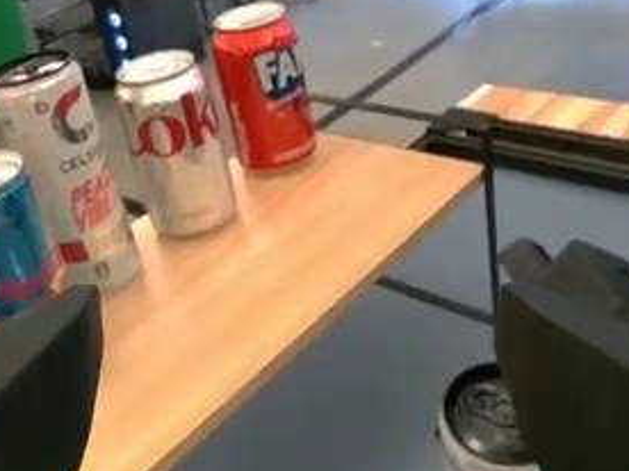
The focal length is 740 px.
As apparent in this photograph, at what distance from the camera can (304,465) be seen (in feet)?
1.724

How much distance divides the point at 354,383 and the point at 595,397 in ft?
1.660

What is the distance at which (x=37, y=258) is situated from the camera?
13.53 inches

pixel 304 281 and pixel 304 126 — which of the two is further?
pixel 304 126

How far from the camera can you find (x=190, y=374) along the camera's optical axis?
0.396 metres

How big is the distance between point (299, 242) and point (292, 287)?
4.4 cm

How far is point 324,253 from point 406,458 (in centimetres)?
15.7

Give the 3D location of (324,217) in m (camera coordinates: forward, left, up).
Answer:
(0.503, -0.005, 0.013)

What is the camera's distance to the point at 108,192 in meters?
0.427

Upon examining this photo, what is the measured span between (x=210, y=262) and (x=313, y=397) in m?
0.160

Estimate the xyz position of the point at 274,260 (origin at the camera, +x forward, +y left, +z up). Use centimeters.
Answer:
(47.0, 2.7, -1.6)

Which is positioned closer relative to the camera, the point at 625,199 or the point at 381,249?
the point at 381,249

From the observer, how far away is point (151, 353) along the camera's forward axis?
41.2cm

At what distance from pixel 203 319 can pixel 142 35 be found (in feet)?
6.760

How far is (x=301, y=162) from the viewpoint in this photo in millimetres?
565

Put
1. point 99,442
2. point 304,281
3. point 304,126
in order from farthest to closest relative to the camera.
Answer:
point 304,126 > point 304,281 > point 99,442

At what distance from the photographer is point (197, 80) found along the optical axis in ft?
1.471

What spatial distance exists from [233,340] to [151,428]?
71 millimetres

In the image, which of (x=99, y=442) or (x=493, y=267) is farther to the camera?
(x=493, y=267)

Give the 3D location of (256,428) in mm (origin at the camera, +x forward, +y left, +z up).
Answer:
(559, 45, -144)

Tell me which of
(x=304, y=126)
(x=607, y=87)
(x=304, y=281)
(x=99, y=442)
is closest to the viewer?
(x=99, y=442)

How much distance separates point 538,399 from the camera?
0.099m

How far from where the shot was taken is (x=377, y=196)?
1.677ft
